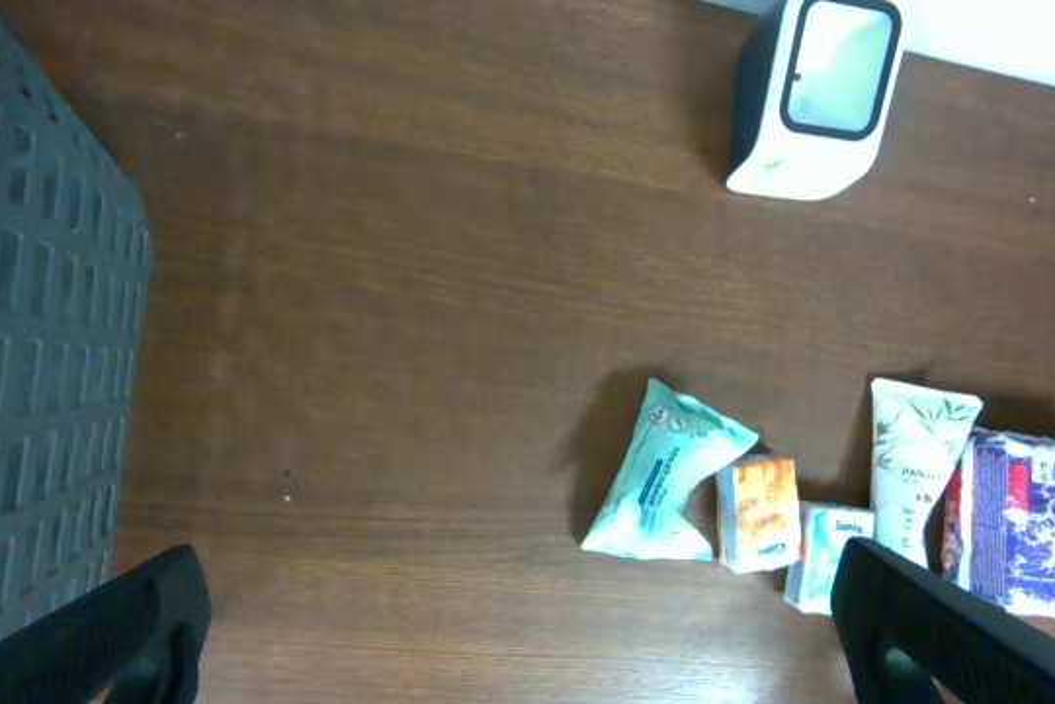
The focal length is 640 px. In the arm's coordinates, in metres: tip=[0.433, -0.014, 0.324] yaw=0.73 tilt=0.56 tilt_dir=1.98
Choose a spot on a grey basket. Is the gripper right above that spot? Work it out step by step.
Grey basket: pixel (22, 216)
Spot straight below the gripper: (426, 439)
Gap right in the picture ≈ -0.150 m
Gap up in the picture ≈ 0.089 m
Picture right, in the arm's axes = (cos(yaw), sin(yaw)) = (cos(0.73), sin(0.73)) = (0.745, 0.667)
Picture up, in the arm's axes = (-sin(yaw), cos(yaw)) = (-0.667, 0.745)
Move = gap right × picture right + gap up × picture up = -0.150 × (0.745, 0.667) + 0.089 × (-0.667, 0.745) = (-0.171, -0.034) m
Target = tip + move = (0.433, -0.014) + (-0.171, -0.034) = (0.262, -0.048) m
Length of the move = √((-0.171)² + (-0.034)²) = 0.174 m
Lined up (within 0.02 m)? 0.174 ≥ 0.02, so no
